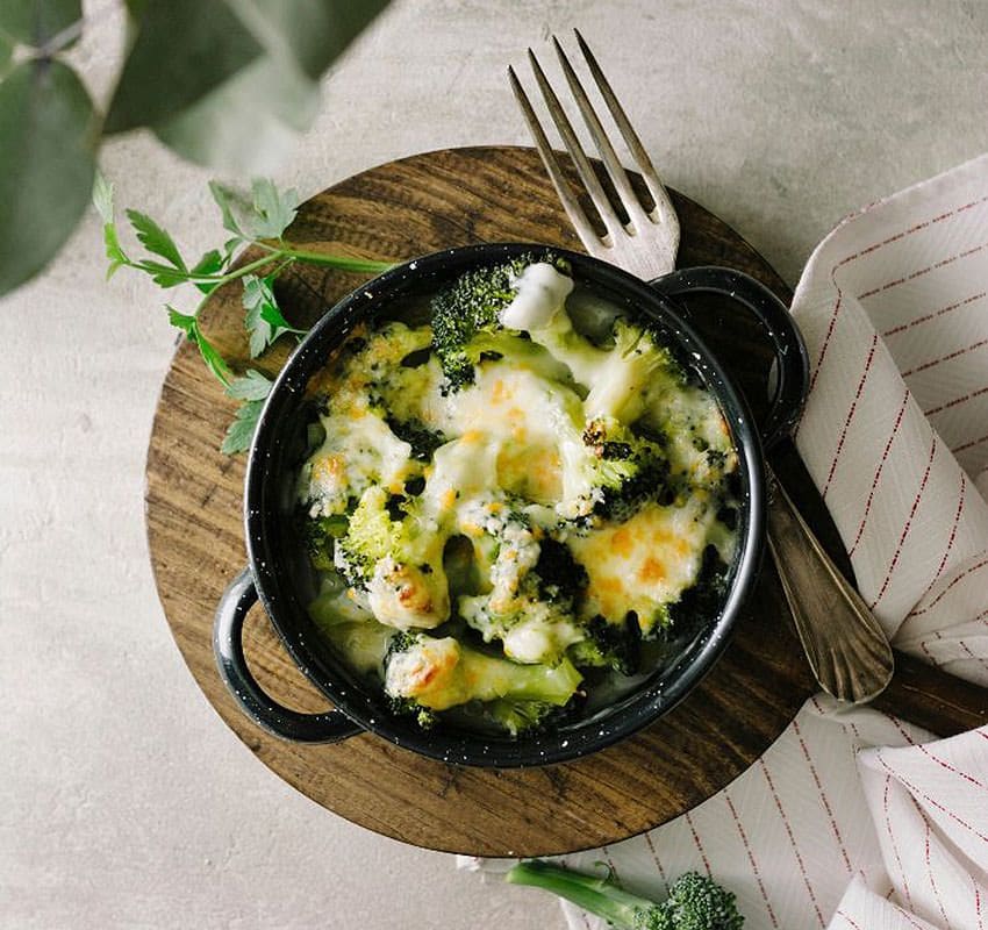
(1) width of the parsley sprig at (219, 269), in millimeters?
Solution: about 76 millimeters
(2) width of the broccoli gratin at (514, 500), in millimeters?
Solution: about 123 millimeters
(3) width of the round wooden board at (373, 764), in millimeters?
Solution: about 198 millimeters
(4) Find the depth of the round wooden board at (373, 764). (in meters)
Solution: about 0.496 meters
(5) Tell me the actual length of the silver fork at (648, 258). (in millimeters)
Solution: about 201 millimeters
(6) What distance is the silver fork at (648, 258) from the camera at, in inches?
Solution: about 18.9 inches
